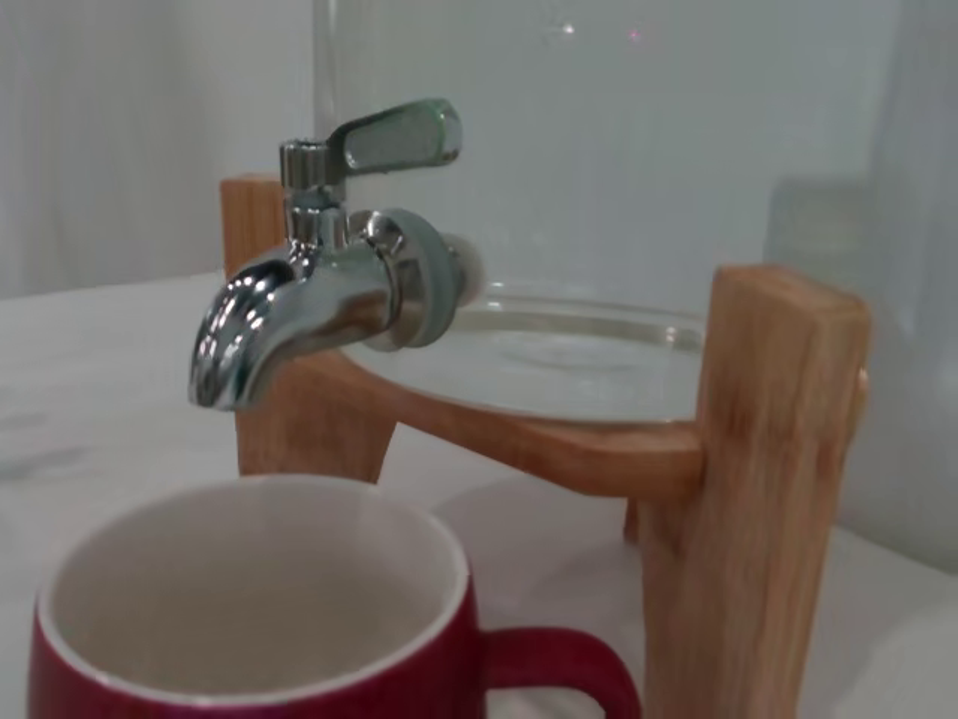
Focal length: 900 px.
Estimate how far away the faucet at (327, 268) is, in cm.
19.2
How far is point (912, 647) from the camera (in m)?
0.309
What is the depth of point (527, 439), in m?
0.211
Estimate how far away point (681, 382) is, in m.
0.224
